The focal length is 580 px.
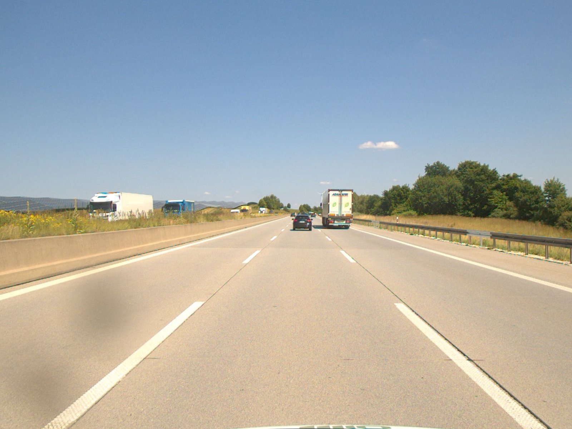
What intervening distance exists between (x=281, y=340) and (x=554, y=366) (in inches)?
123

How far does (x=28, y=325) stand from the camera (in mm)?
8202

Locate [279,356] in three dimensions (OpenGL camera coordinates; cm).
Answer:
(-7, -149, -637)

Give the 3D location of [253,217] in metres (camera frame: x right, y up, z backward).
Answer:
(-4.34, -0.32, -77.29)

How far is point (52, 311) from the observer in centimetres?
929

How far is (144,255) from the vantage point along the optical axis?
71.3 ft

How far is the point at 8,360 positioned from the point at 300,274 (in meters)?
9.29

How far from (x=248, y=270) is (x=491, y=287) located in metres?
6.60

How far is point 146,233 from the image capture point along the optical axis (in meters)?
22.9

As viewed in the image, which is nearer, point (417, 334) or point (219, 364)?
point (219, 364)

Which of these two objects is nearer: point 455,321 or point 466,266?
point 455,321

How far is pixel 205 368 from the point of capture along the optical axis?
230 inches

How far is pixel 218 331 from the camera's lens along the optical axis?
7.64m

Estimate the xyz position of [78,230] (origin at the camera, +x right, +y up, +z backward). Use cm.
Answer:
(-603, -44, -1715)

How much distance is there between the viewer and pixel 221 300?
10.4 metres

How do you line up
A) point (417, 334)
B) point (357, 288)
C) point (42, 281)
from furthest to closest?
point (42, 281), point (357, 288), point (417, 334)

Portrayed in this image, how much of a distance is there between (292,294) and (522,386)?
252 inches

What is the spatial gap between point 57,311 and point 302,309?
386 cm

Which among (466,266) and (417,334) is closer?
(417,334)

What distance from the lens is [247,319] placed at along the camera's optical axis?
8600 millimetres

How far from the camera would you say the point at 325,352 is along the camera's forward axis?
21.5 feet

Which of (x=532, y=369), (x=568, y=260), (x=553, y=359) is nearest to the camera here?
(x=532, y=369)

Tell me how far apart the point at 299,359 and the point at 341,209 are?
53.6 metres
